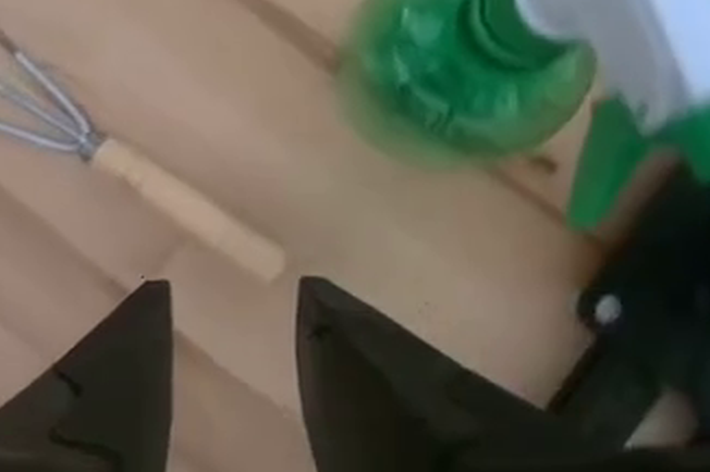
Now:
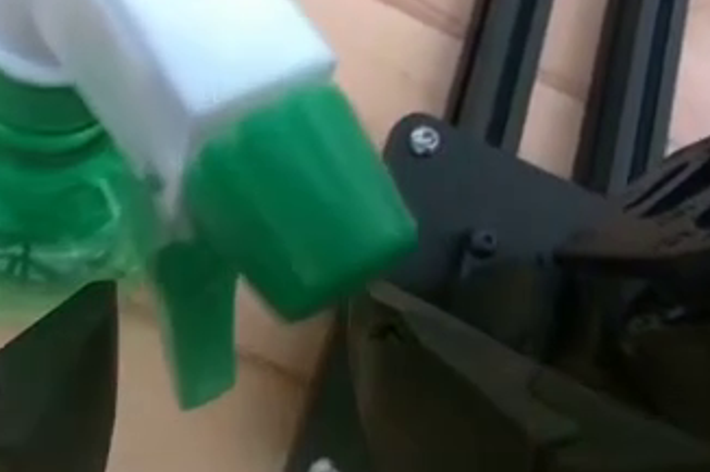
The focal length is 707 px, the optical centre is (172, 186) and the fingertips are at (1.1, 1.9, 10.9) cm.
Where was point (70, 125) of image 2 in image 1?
[534, 55]
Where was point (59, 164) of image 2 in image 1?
[513, 71]
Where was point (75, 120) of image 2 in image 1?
[539, 54]
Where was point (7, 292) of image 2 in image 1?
[423, 136]
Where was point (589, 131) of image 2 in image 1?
out of view
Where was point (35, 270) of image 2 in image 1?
[451, 128]
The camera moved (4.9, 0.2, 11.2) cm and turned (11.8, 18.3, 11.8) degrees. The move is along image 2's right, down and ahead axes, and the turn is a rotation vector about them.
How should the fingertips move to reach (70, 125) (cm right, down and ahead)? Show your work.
Same point in image 1: (534, 55)
Lens distortion: small
Without the rotation = (534, 55) rotated by (-11.8, -18.3, -11.8) degrees = (262, 166)
Disparity in x = 262 - 70 = 192 px
Pixels from centre = 262 - 172 = 90 px
Depth = (focal length * move right - pixels from centre * move ahead) / disparity = (707 * 4.9 - 90 * 11.2) / 192 = (3464.3 - 1008) / 192 = 2456.3 / 192 = 12.8 cm
Right of the camera = (x - centre x) * depth / focal length = (70 - 172) * 12.8 / 707 = -1.8 cm
Down from the camera = (y - centre y) * depth / focal length = (125 - 186) * 12.8 / 707 = -1.1 cm
Offset = (right, down, depth) - fingertips = (-1.8, -1.1, 12.8) - (1.1, 1.9, 10.9) = (-2.9, -3.0, 1.9) cm
Between the fingers? no
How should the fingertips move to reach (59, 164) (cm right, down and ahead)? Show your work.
Same point in image 1: (513, 71)
Lens distortion: small
Without the rotation = (513, 71) rotated by (-11.8, -18.3, -11.8) degrees = (249, 183)
Disparity in x = 249 - 59 = 190 px
Pixels from centre = 249 - 172 = 77 px
Depth = (focal length * move right - pixels from centre * move ahead) / disparity = (707 * 4.9 - 77 * 11.2) / 190 = (3464.3 - 862.4) / 190 = 2601.9 / 190 = 13.7 cm
Right of the camera = (x - centre x) * depth / focal length = (59 - 172) * 13.7 / 707 = -2.2 cm
Down from the camera = (y - centre y) * depth / focal length = (164 - 186) * 13.7 / 707 = -0.4 cm
Offset = (right, down, depth) - fingertips = (-2.2, -0.4, 13.7) - (1.1, 1.9, 10.9) = (-3.3, -2.3, 2.8) cm
Between the fingers? no
